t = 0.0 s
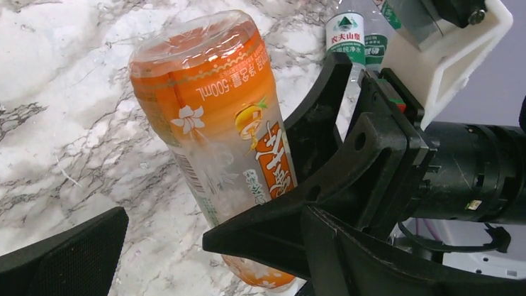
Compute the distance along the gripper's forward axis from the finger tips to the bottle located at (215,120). 2.0 centimeters
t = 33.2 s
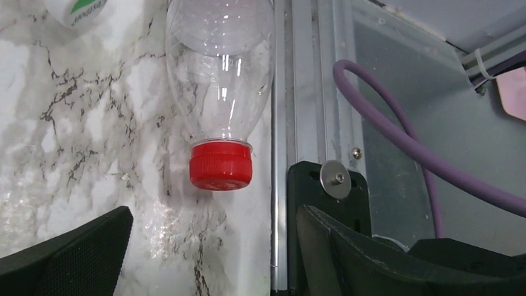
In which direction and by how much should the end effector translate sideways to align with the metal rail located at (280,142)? Right: 4.6 centimeters
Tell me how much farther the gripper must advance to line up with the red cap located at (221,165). 1.5 centimeters
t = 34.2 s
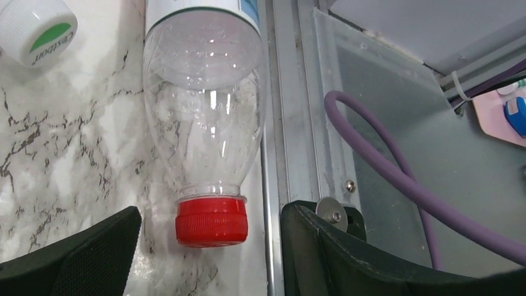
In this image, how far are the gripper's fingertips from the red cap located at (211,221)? 2.3 centimeters
